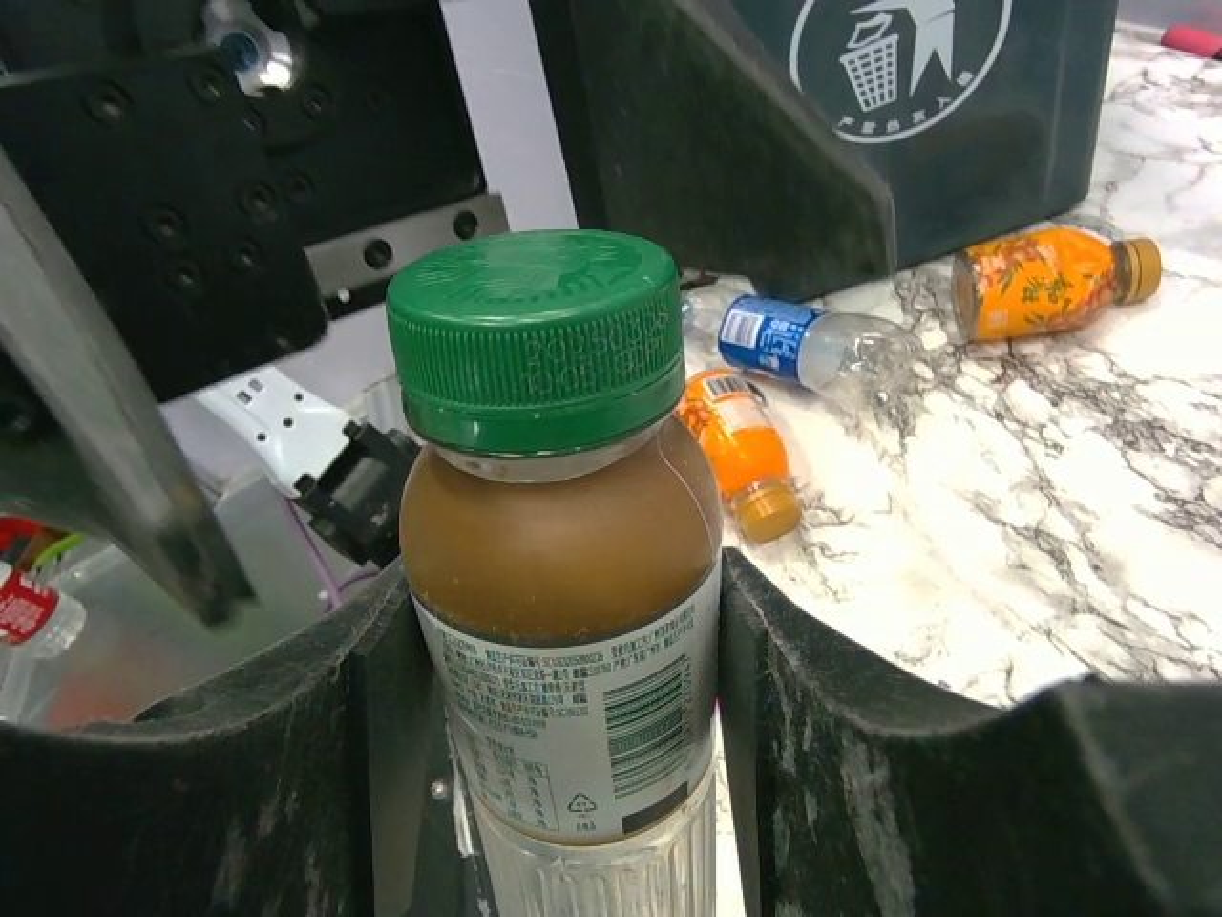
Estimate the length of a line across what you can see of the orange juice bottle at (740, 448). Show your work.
Actual size: about 12.3 cm
Edge pixels: (700, 372), (786, 532)
Apparent size = sqrt((786 - 700)^2 + (532 - 372)^2) = 182 px
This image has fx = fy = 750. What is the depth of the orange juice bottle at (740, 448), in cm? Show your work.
Distance = focal length * actual size / apparent size = 750 * 12.3 / 182 = 50.7 cm
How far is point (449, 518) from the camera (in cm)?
9.9
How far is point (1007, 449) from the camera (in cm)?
47.0
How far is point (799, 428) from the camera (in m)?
0.548
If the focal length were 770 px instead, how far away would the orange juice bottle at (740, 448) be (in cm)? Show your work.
Distance = focal length * actual size / apparent size = 770 * 12.3 / 182 = 52.0 cm
